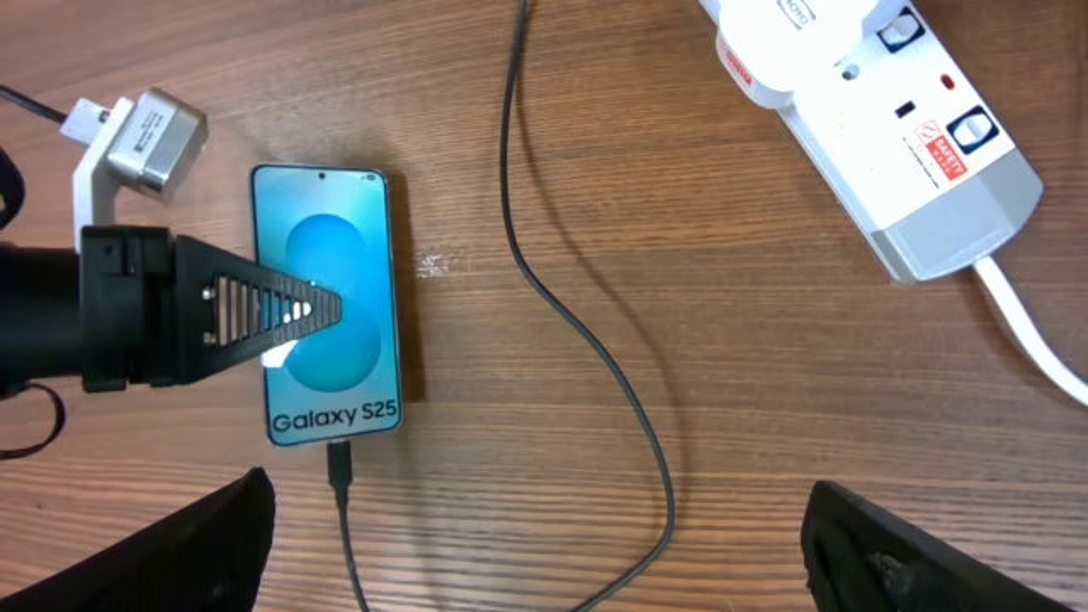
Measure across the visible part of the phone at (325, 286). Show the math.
True size ≈ 14.7 cm
Opposite edges: (318, 167), (335, 436)
Size in the image = √((335 - 318)² + (436 - 167)²) = 270 px
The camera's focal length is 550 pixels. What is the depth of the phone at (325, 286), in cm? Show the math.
Depth = focal length × true size / size in the image = 550 × 14.7 / 270 = 29.9 cm
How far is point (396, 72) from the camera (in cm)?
31.7
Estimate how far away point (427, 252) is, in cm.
31.8
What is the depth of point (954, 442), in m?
0.262
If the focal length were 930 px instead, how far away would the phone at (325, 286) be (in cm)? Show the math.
Depth = focal length × true size / size in the image = 930 × 14.7 / 270 = 50.6 cm
